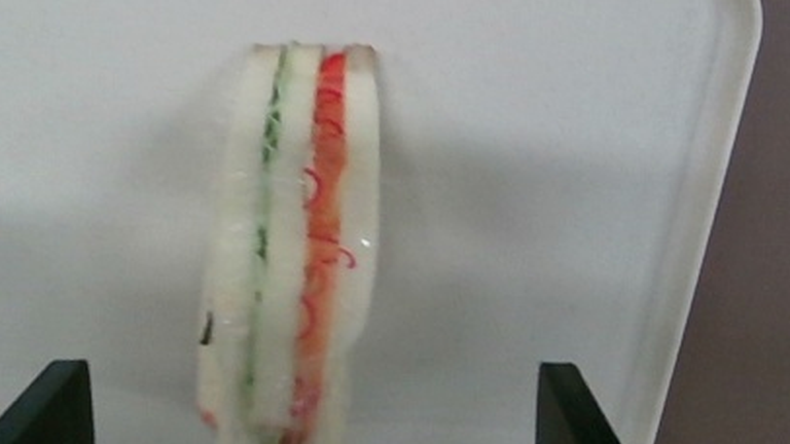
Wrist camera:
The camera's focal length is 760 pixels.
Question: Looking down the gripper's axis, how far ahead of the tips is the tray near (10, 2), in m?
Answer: 0.125 meters

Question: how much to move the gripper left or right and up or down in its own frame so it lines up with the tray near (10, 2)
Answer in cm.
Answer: left: 12.0 centimeters; up: 7.9 centimeters

